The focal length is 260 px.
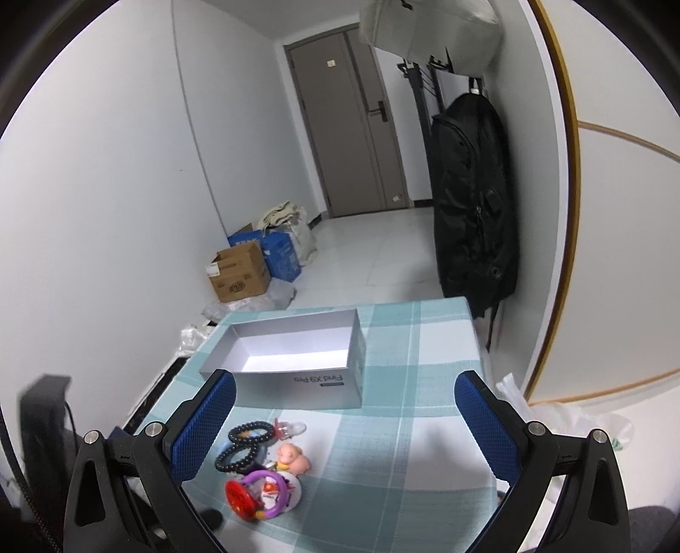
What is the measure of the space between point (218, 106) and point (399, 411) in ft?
5.941

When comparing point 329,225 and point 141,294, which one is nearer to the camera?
point 141,294

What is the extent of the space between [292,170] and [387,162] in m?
0.875

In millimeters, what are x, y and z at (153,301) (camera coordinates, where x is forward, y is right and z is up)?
(913, -835, -25)

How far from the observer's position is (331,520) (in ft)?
0.503

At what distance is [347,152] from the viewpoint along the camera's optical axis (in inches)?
87.89

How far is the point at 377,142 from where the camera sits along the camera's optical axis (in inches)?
82.96

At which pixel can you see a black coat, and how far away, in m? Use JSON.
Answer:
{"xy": [472, 204], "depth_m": 0.393}

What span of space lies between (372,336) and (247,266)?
0.952m

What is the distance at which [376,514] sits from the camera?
15.2cm

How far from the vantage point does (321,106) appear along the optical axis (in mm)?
2011

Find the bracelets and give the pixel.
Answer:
[245,447]

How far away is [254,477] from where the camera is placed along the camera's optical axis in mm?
184

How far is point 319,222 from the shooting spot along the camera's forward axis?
261.2cm

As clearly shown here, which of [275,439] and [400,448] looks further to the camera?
[275,439]

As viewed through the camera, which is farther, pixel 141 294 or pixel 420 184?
pixel 420 184

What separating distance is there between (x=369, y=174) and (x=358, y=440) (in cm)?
246.0

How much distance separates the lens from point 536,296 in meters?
0.359

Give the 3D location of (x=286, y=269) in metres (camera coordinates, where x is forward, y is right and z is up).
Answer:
(1.475, -0.344, 0.152)
